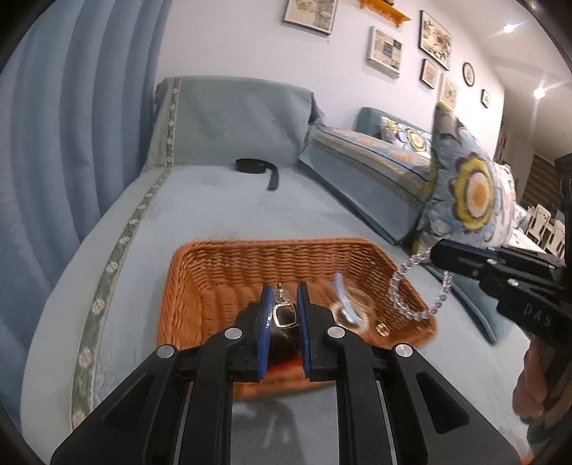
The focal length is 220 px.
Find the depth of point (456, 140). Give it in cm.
33.2 cm
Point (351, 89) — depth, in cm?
111.8 cm
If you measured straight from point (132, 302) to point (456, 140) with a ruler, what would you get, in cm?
65.5 cm
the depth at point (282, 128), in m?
0.979 m
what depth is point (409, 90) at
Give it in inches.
47.0 in
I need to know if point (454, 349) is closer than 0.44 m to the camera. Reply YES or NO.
YES
